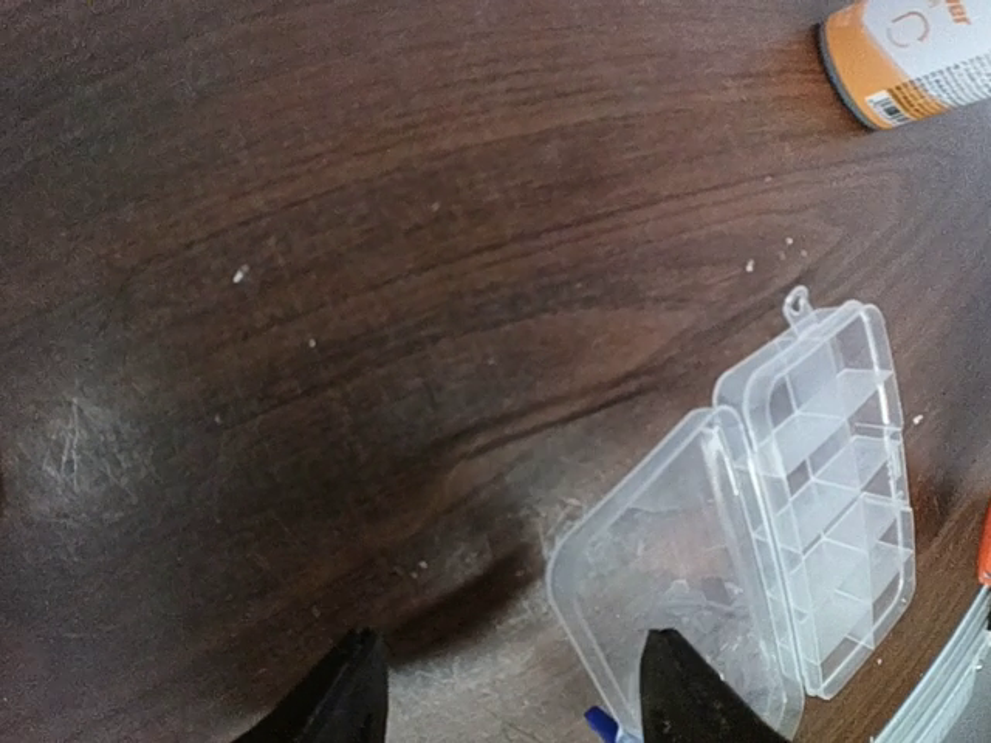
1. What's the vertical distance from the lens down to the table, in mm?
105 millimeters
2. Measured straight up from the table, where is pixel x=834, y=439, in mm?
0 millimeters
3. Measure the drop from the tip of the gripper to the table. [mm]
21 millimeters
